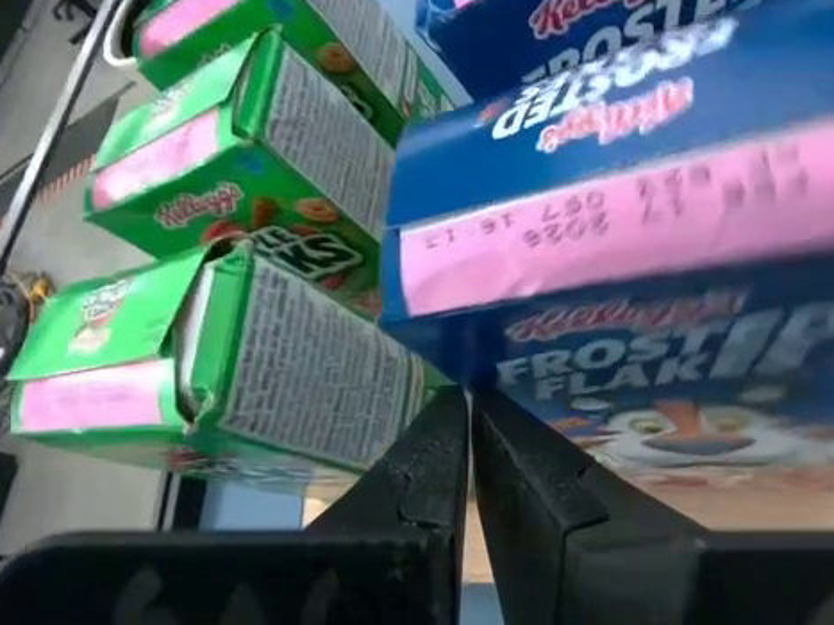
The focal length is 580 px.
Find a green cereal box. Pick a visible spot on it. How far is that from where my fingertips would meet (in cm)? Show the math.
Where the fingertips would meet: at (469, 410), depth ≈ 11.0 cm
Green cereal box: at (199, 368), depth ≈ 10.6 cm
Ahead = object depth - fingertip depth = 10.6 - 11.0 = -0.4 cm
Right of the fingertips ≈ -5.0 cm
Down from the fingertips ≈ -0.8 cm
Straight-line distance = √(ahead² + right² + down²) = √((-0.4)² + (-5.0)² + (-0.8)²) = 5.1 cm
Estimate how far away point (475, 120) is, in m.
0.086
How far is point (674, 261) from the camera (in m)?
0.066
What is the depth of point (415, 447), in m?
0.078
